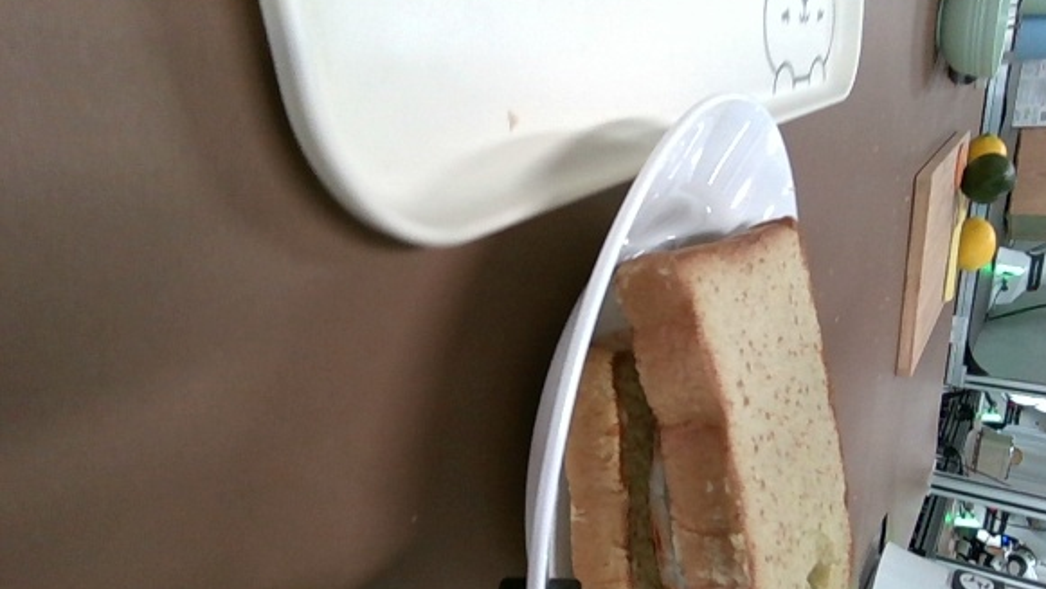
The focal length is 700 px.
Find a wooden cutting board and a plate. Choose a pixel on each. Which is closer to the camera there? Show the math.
Wooden cutting board: at (938, 204), depth ≈ 78.1 cm
Plate: at (713, 181), depth ≈ 22.4 cm
Compare the depths: 22.4 < 78.1
Closer: plate
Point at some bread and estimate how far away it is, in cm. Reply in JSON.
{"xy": [722, 312], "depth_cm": 19.2}
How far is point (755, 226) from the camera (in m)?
0.230
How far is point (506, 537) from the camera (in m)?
0.198
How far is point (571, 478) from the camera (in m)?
0.199
